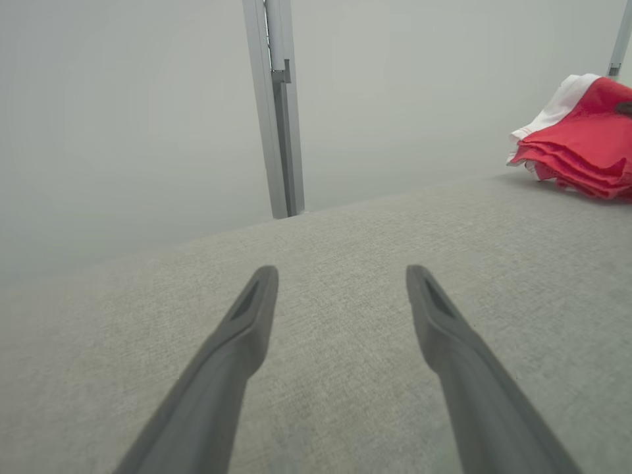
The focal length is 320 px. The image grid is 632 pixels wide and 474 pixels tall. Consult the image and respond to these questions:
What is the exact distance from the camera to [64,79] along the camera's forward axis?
42.3 cm

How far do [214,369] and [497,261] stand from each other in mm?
192

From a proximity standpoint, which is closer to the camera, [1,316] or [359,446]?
[359,446]

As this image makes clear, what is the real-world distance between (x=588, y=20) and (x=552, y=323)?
1.013 m

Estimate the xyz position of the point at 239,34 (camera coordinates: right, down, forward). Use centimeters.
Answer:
(-10.8, -29.0, 48.2)

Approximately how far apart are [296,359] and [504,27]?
2.697 feet

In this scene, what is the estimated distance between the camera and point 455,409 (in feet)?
0.213

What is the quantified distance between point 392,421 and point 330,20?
582mm

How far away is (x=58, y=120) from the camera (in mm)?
438

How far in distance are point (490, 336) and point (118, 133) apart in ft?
1.692

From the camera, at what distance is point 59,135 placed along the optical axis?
1.455 feet

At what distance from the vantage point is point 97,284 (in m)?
0.228

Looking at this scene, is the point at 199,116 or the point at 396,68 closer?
the point at 199,116

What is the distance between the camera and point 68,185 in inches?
18.48

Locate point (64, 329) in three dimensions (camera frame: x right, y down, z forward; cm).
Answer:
(-13.6, 5.1, 18.3)

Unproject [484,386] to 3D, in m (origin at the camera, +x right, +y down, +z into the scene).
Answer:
(0.033, 0.029, 0.059)

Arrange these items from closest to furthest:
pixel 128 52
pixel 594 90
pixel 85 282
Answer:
pixel 85 282 < pixel 594 90 < pixel 128 52

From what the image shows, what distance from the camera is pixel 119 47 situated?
43.3 cm

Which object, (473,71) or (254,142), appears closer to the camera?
(254,142)

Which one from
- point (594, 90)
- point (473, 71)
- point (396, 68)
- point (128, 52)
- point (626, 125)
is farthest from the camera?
point (473, 71)

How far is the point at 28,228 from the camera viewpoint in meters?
0.470

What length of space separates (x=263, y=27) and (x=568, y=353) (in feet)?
1.789

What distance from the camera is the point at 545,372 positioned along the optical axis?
122 millimetres
